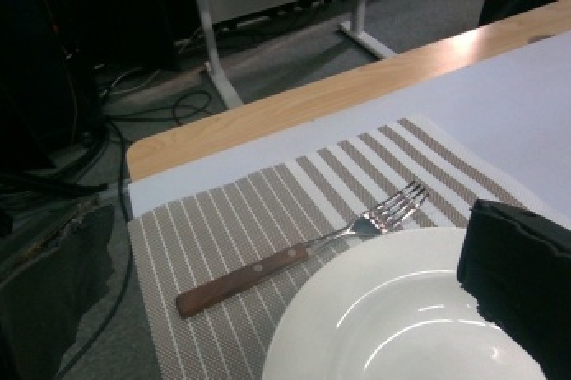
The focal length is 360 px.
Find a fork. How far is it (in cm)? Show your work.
Position in the image: (379, 219)
Edges: (181, 313), (427, 194)
Apparent size = sqrt((427 - 181)^2 + (313 - 194)^2) = 273 px
Real size: about 21.2 cm
Distance = focal length * real size / apparent size = 360 * 21.2 / 273 = 28.0 cm
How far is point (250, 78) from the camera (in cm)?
161.6
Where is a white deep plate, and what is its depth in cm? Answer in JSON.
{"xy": [384, 333], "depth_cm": 20.7}
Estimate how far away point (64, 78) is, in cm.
117.3
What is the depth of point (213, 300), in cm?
24.3
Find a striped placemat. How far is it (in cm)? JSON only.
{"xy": [218, 229], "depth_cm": 29.1}
